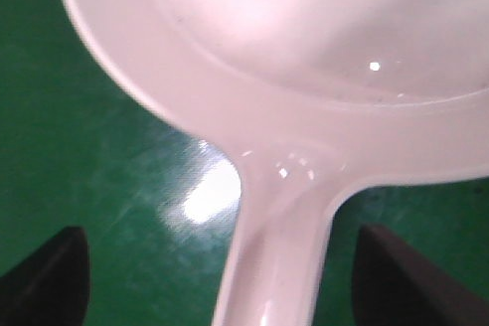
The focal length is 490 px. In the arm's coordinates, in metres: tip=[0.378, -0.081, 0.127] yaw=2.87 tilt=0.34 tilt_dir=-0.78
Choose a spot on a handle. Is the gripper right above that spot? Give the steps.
Handle: pixel (261, 322)
Where the gripper would land: (257, 208)
Gap right in the image ≈ 0.004 m
Gap up in the image ≈ -0.034 m
Image right, in the arm's axes = (cos(yaw), sin(yaw)) = (cos(2.87), sin(2.87)) = (-0.963, 0.268)
Image up, in the arm's axes = (-sin(yaw), cos(yaw)) = (-0.268, -0.963)
Move = gap right × image right + gap up × image up = 0.004 × (-0.963, 0.268) + (-0.034) × (-0.268, -0.963) = (0.005, 0.034) m
New position = tip + move = (0.378, -0.081) + (0.005, 0.034) = (0.383, -0.047) m
Distance to move = √(0.005² + 0.034²) = 0.034 m
Lined up (within 0.02 m)? 0.034 ≥ 0.02, so no
